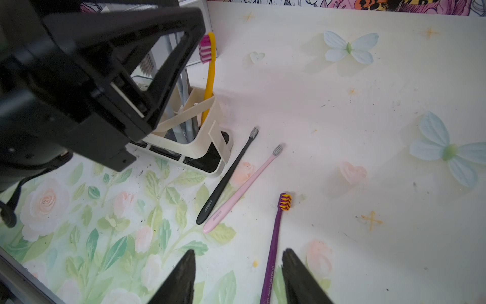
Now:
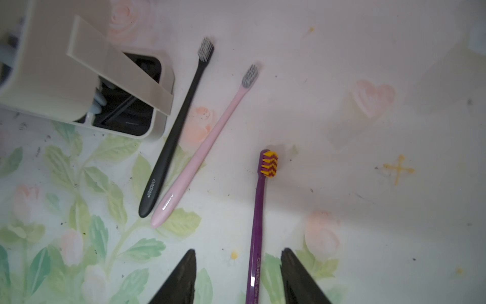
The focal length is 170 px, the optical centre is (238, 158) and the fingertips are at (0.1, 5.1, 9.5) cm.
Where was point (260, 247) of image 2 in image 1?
[275, 261]
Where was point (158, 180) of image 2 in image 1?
[213, 201]
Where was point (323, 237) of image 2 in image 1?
[320, 260]
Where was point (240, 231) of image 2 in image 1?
[262, 246]
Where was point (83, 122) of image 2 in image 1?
[178, 160]
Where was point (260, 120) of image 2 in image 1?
[282, 175]
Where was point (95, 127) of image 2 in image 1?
[183, 163]
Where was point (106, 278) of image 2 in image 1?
[161, 266]
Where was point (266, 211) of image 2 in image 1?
[281, 234]
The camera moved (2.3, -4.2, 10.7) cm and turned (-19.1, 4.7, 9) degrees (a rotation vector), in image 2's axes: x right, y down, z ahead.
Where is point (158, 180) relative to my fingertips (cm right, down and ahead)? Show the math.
In image 1: (213, 201)
Lens distortion: small
Corrected for the turn = (213, 201) rotated by (19.1, -4.7, -9) degrees = (202, 148)
Disparity in x = 202 - 158 = 44 px
Pixels from centre = 202 - 238 = -36 px
Depth = (focal length * move right - pixels from centre * move ahead) / disparity = (170 * 2.3 - (-36) * 10.7) / 44 = (391 - (-385.2)) / 44 = 776.2 / 44 = 17.6 cm
Right of the camera ≈ -8.2 cm
Down from the camera ≈ 2.1 cm
Offset = (right, down, depth) - fingertips = (-8.2, 2.1, 17.6) - (0.1, 5.1, 9.5) = (-8.3, -3.0, 8.1) cm
Between the fingers? no
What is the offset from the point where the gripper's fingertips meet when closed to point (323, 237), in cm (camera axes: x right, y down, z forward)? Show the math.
In image 1: (320, 260)
Lens distortion: small
Corrected for the turn = (320, 260) rotated by (19.1, -4.7, -9) degrees = (304, 181)
Disparity in y = 181 - 237 = -56 px
Pixels from centre = 181 - 158 = 23 px
Depth = (focal length * move down - pixels from centre * move ahead) / disparity = (170 * (-4.2) - 23 * 10.7) / (-56) = (-714 - 246.1) / (-56) = -960.1 / (-56) = 17.1 cm
Right of the camera ≈ 8.6 cm
Down from the camera ≈ 7.3 cm
Offset = (right, down, depth) - fingertips = (8.6, 7.3, 17.1) - (0.1, 5.1, 9.5) = (8.5, 2.2, 7.6) cm
Between the fingers? no
